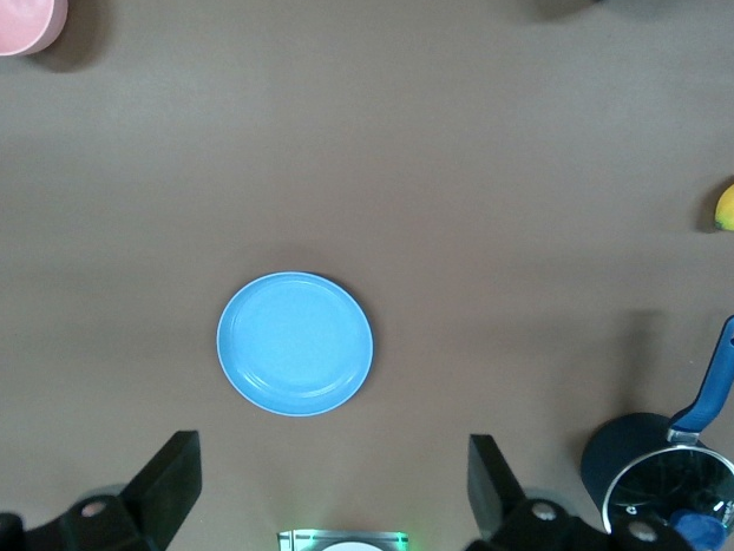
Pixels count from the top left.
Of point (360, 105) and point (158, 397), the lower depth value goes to point (360, 105).
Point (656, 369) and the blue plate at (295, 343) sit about 0.479 metres from each other.
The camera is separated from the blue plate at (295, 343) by 0.599 metres.
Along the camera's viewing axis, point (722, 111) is 0.517 metres out.
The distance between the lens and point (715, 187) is 0.538 metres.
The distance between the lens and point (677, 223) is 0.550 metres.
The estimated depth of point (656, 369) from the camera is 0.598 metres.
